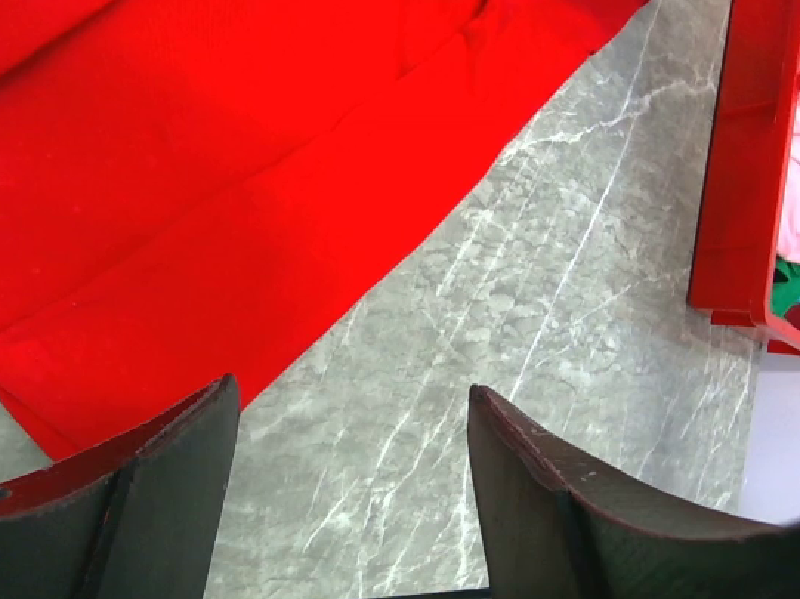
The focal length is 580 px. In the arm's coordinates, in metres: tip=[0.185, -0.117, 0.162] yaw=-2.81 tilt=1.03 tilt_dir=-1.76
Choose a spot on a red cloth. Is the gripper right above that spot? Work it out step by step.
Red cloth: pixel (167, 166)
Spot straight below the gripper: (156, 351)
Gap right in the picture ≈ 0.005 m
Gap up in the picture ≈ 0.086 m
Picture right, in the arm's axes = (cos(yaw), sin(yaw)) = (cos(-2.81), sin(-2.81)) = (-0.946, -0.326)
Picture up, in the arm's axes = (-sin(yaw), cos(yaw)) = (0.326, -0.946)
Move = gap right × picture right + gap up × picture up = 0.005 × (-0.946, -0.326) + 0.086 × (0.326, -0.946) = (0.023, -0.083) m
Goal = tip + move = (0.185, -0.117) + (0.023, -0.083) = (0.208, -0.200) m
Length of the move = √(0.023² + (-0.083)²) = 0.086 m
Lined up (within 0.02 m)? 0.086 ≥ 0.02, so no
